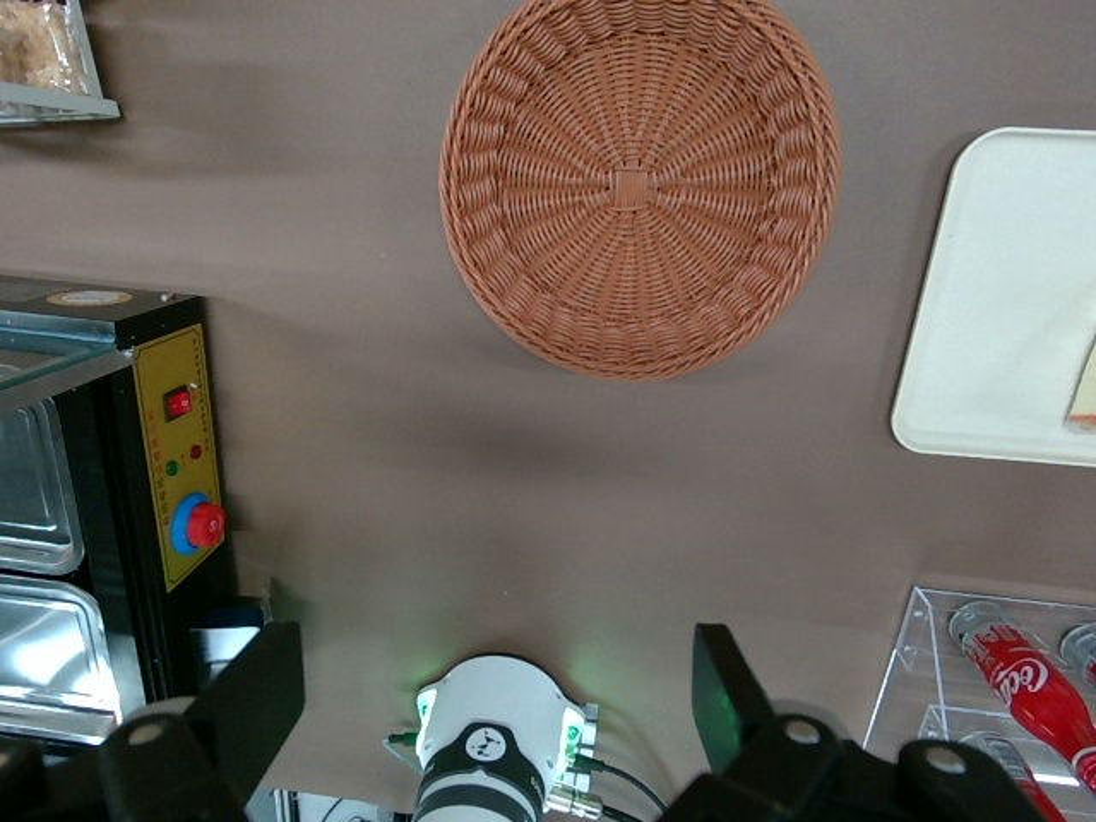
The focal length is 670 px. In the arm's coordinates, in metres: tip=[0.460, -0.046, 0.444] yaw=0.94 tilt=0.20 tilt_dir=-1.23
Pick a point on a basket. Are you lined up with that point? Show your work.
Basket: at (639, 180)
Spot straight below the gripper: (591, 318)
Gap right in the picture ≈ 0.037 m
Gap up in the picture ≈ 0.111 m
Picture right, in the arm's axes = (cos(yaw), sin(yaw)) = (cos(0.94), sin(0.94)) = (0.590, 0.808)
Picture up, in the arm's axes = (-sin(yaw), cos(yaw)) = (-0.808, 0.590)
Move = gap right × picture right + gap up × picture up = 0.037 × (0.590, 0.808) + 0.111 × (-0.808, 0.590) = (-0.068, 0.095) m
Goal = tip + move = (0.460, -0.046) + (-0.068, 0.095) = (0.392, 0.049) m
Length of the move = √((-0.068)² + 0.095²) = 0.117 m
Lined up (within 0.02 m)? 0.117 ≥ 0.02, so no
